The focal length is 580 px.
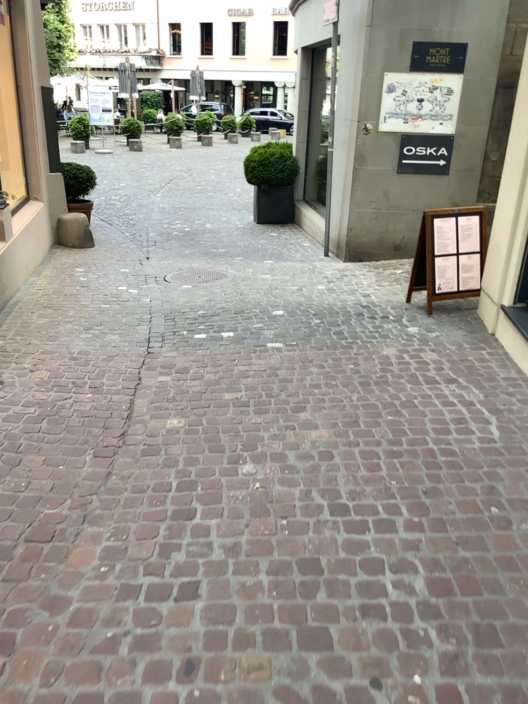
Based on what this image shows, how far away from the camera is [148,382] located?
3652 millimetres

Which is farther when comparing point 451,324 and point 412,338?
point 451,324

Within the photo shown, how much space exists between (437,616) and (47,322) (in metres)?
3.73

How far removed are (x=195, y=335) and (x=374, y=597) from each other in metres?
2.82

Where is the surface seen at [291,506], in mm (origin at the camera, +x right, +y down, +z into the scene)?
(119, 671, 2426)

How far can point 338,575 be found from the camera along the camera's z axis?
80.4 inches

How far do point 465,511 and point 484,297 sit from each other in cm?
279

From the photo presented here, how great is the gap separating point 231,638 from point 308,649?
9.3 inches

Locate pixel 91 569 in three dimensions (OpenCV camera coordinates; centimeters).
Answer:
(-61, 80, 207)

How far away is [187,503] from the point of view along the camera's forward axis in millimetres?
2455

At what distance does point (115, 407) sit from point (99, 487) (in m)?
0.81

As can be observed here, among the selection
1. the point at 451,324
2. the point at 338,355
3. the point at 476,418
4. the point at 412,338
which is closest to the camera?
the point at 476,418

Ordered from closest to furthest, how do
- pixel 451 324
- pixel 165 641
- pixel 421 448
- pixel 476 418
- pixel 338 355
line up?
pixel 165 641 < pixel 421 448 < pixel 476 418 < pixel 338 355 < pixel 451 324

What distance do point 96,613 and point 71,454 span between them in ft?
3.47

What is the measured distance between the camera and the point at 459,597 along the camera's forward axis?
1939mm

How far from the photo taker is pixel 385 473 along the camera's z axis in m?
2.64

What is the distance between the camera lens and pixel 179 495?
2512mm

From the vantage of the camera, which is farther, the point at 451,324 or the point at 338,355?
the point at 451,324

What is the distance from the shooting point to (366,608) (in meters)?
1.90

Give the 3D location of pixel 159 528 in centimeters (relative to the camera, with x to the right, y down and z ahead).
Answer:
(-41, 72, 230)

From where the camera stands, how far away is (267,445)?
9.53 ft

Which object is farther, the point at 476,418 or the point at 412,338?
the point at 412,338

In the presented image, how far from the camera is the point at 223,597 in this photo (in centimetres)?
195
